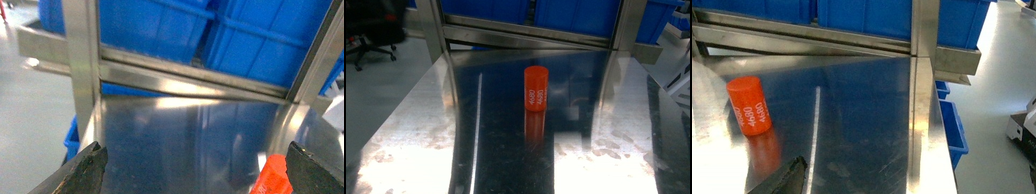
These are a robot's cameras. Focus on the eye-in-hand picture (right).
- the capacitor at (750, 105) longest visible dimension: 0.09 m
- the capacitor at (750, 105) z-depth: 0.42 m
